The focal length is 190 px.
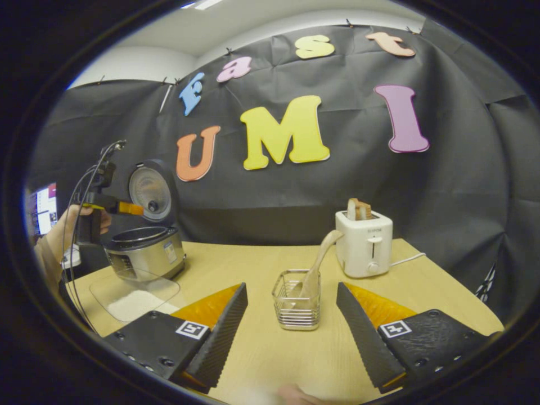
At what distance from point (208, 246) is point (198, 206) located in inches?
8.72

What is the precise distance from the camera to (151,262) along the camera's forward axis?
40.0 centimetres

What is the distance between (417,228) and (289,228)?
0.48 meters

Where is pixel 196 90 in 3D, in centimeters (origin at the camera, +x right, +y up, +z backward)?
(-47.8, 80.6, -89.2)

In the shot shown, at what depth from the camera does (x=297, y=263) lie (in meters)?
0.54

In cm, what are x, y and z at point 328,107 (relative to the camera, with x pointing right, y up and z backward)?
(20.4, 41.0, -58.8)

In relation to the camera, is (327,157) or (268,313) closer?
(268,313)

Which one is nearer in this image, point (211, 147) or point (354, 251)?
point (354, 251)

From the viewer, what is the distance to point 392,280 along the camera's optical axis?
0.33 m

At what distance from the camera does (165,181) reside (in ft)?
1.70

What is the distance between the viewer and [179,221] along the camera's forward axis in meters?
0.94

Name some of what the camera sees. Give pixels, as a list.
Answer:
- wire chopstick holder [297,306]

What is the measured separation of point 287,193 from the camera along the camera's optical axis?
67.8 centimetres

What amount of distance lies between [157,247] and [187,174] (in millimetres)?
576

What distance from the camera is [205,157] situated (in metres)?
0.85

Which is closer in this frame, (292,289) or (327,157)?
(292,289)

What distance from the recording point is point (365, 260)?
0.37 metres

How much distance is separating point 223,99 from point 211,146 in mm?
302
